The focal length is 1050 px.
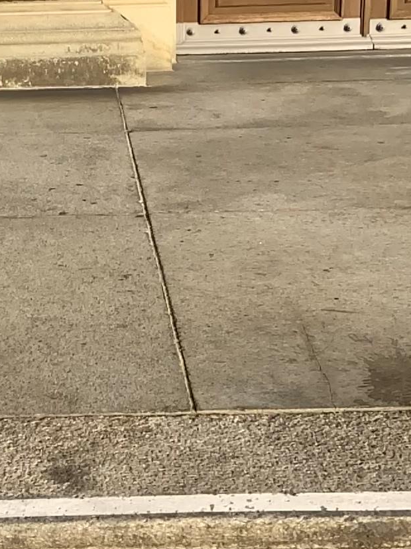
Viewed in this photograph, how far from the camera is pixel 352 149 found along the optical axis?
156 inches

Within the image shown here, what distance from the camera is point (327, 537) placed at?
1626 mm

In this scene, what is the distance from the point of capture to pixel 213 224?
303 centimetres

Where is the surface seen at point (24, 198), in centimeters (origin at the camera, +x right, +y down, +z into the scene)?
(-57, -24, 329)

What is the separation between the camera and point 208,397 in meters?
1.93

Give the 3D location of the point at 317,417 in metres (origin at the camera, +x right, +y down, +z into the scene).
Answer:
(0.19, 0.24, 1.86)

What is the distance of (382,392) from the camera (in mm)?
1971

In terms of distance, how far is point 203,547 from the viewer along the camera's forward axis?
1609 mm

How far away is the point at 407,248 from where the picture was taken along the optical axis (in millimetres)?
2808

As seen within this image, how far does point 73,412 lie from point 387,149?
2.38 m

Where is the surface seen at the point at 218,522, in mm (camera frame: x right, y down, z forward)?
(17, 360, 1576)

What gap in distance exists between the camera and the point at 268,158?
384cm

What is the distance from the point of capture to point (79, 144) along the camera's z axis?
4102 millimetres
